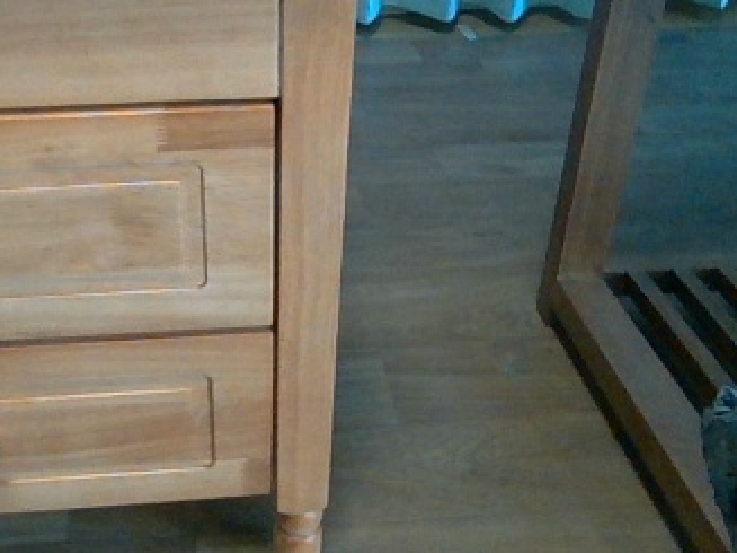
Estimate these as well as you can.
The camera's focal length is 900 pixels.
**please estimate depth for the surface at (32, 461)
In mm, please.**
566 millimetres from the camera.

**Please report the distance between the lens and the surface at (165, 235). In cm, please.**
Roughly 48.5 centimetres from the viewpoint.

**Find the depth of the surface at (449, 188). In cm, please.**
Its depth is about 120.7 centimetres.

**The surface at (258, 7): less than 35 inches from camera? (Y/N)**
Y

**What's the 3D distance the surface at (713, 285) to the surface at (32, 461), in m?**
Close to 0.738 metres.

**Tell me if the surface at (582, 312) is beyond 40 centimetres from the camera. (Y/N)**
Y

